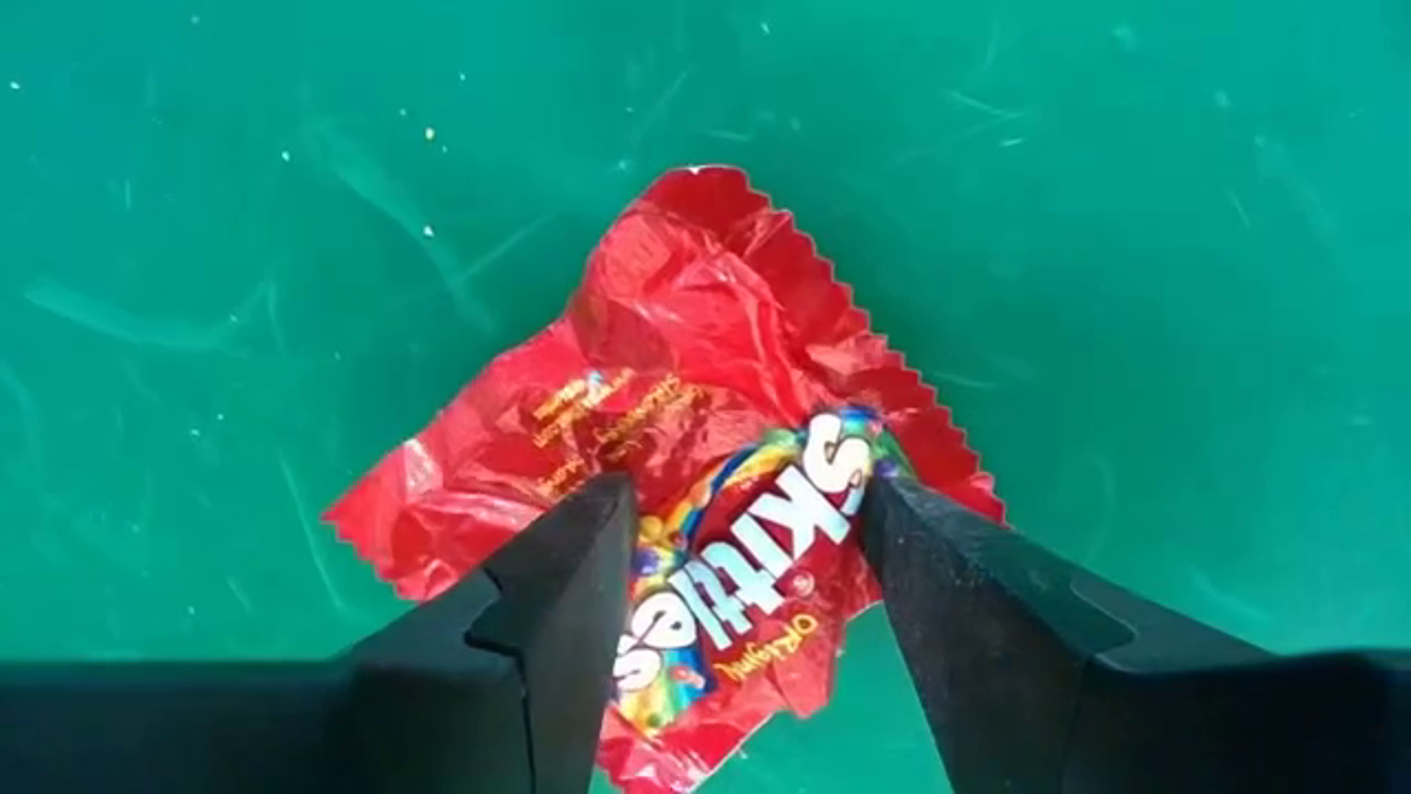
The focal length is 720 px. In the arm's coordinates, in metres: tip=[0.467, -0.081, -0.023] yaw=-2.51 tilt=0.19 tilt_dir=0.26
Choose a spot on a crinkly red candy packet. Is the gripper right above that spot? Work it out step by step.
Crinkly red candy packet: at (713, 382)
Where the gripper would land: (771, 515)
Offset right in the picture ~ -0.008 m
Offset up in the picture ~ 0.022 m
Picture right, in the arm's axes = (cos(yaw), sin(yaw)) = (cos(-2.51), sin(-2.51)) = (-0.807, -0.590)
Picture up, in the arm's axes = (-sin(yaw), cos(yaw)) = (0.590, -0.807)
Move = offset right * picture right + offset up * picture up = -0.008 * (-0.807, -0.590) + 0.022 * (0.590, -0.807) = (0.019, -0.013) m
Target = tip + move = (0.467, -0.081) + (0.019, -0.013) = (0.486, -0.094) m
Distance to move = sqrt(0.019**2 + (-0.013)**2) = 0.023 m
Lined up (within 0.02 m)? 0.023 >= 0.02, so no
